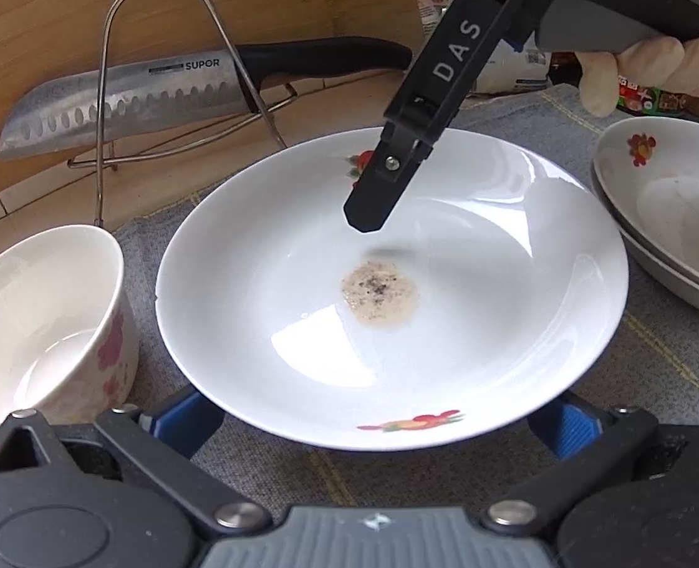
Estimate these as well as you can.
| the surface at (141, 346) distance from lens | 20.2 cm |
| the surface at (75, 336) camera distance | 19.9 cm |
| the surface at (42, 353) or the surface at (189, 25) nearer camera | the surface at (42, 353) |
